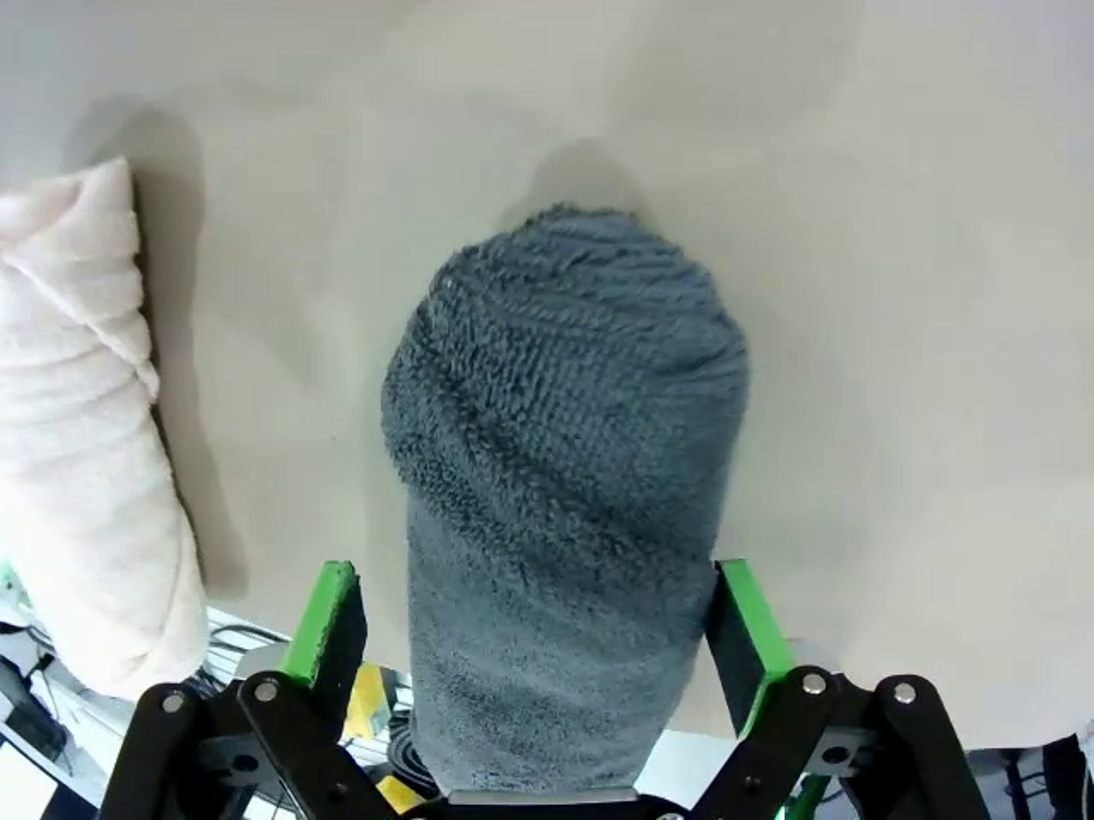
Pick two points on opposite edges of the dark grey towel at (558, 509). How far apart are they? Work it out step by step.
Real size ~ 6.7 cm
Opposite edges: (407, 509), (720, 509)
Size in pixels = 720 - 407 = 313 px
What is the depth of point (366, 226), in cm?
16.8
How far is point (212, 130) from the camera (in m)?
0.161
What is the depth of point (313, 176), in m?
0.164
